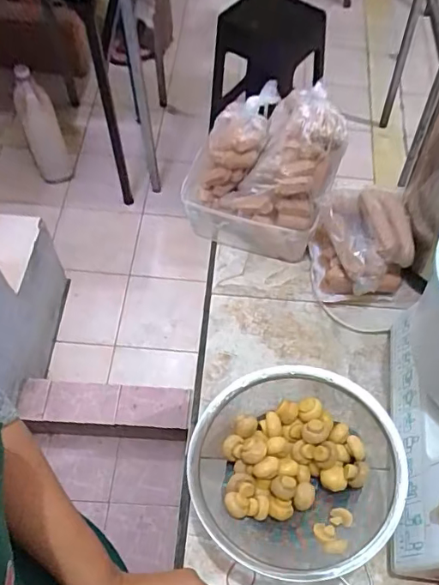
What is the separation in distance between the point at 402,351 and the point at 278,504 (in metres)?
0.275

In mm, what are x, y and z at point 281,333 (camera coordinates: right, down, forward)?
(87, 65, 682)

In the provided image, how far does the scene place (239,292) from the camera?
73.5 cm

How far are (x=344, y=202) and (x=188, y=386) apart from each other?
2.807ft

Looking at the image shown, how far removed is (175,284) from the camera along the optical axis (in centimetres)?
186.2

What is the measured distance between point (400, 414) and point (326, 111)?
1.463 ft

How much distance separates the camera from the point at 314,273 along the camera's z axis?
0.751 meters

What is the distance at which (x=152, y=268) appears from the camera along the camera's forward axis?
1.908 meters

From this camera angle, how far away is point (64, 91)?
2.456 meters

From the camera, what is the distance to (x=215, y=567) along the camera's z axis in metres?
0.474

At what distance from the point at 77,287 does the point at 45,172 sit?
55.3 cm

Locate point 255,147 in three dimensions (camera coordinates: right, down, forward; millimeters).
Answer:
(56, -181, 782)

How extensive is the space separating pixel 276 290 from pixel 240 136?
209mm

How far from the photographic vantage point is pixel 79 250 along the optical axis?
1.931 m

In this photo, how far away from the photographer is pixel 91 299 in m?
1.819

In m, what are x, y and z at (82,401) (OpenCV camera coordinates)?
(-0.387, 0.325, 1.395)

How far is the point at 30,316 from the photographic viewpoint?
1507 mm
